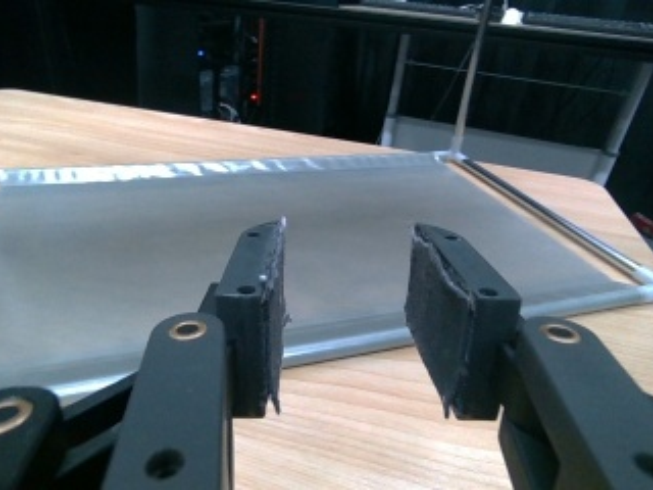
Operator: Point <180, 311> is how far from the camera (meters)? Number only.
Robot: 0.25
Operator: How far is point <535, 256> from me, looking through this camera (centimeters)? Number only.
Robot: 34
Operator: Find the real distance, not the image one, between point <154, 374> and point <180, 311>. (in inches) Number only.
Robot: 8
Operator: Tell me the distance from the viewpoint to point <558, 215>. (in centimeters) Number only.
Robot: 40
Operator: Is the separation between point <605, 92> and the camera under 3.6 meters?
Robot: Yep
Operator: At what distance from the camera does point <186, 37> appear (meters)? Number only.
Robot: 1.44
